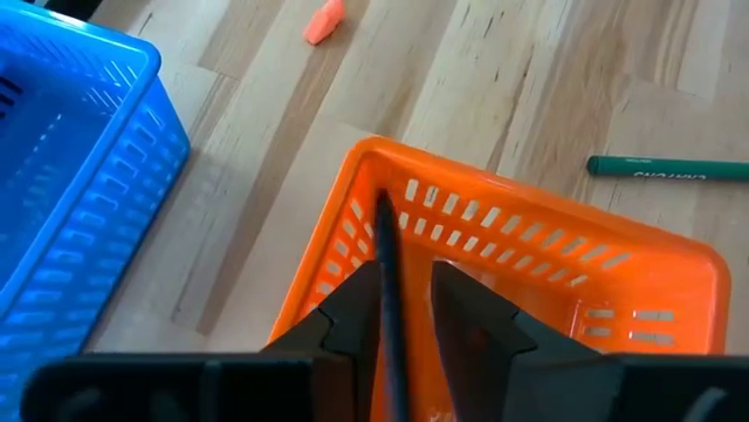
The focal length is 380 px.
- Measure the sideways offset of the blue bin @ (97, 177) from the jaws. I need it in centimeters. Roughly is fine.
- Left: 10 cm
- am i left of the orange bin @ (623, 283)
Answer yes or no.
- Yes
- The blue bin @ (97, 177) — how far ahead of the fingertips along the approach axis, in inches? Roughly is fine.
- 1 in
